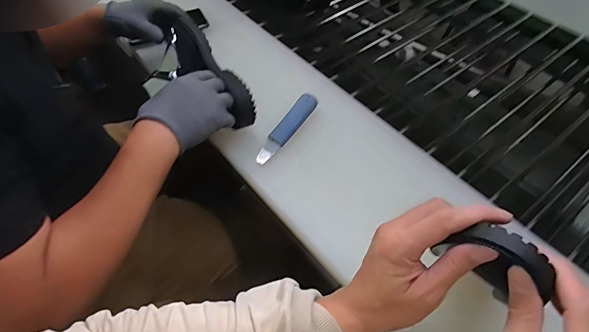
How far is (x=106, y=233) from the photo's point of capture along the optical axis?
422 mm

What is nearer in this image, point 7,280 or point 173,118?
point 7,280

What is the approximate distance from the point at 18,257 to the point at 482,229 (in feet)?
1.344

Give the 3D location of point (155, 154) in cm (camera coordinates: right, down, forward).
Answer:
(-16.1, -1.3, 44.7)

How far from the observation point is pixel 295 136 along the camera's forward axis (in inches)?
24.27

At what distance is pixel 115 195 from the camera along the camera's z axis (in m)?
0.426

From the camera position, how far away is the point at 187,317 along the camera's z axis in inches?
14.27

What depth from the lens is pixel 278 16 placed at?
943mm

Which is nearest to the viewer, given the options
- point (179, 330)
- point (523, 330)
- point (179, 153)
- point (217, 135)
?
point (523, 330)

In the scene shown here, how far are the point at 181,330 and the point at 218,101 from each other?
0.991 ft

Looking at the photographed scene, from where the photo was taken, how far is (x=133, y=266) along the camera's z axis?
611mm

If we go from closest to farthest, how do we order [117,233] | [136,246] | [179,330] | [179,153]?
1. [179,330]
2. [117,233]
3. [179,153]
4. [136,246]

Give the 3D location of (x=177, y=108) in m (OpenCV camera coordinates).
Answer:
(-0.148, -0.072, 0.486)

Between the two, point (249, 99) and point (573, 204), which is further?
point (573, 204)

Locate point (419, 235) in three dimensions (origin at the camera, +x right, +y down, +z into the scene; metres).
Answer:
(0.102, 0.057, 0.315)

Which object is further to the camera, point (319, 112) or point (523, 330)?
point (319, 112)

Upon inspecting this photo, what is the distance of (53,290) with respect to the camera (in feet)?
1.311

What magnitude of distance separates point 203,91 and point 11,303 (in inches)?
12.39

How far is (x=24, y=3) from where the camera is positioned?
0.520 metres

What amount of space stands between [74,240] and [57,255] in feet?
0.067

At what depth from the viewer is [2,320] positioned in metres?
0.377

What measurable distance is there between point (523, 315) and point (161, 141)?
390 millimetres
